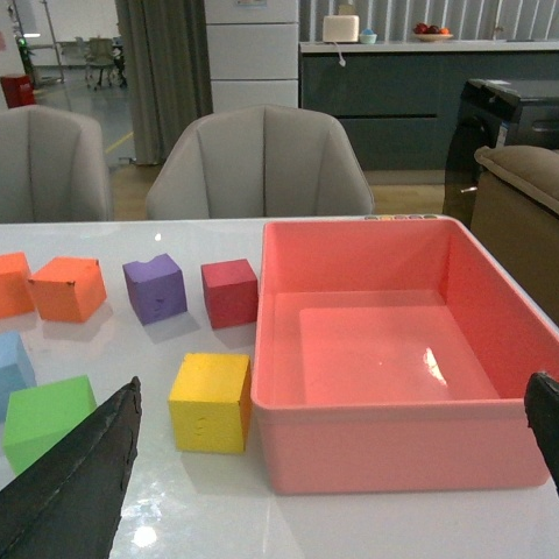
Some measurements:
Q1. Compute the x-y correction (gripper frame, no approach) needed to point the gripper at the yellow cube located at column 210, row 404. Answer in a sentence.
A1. Aligning the claw with the yellow cube located at column 210, row 404 in the gripper's own frame takes 2.5 inches to the left and 8.0 inches down.

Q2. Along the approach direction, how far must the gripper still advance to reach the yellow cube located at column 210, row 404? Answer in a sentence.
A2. The fingertips would come level with the yellow cube located at column 210, row 404 after a forward move of 7.9 inches.

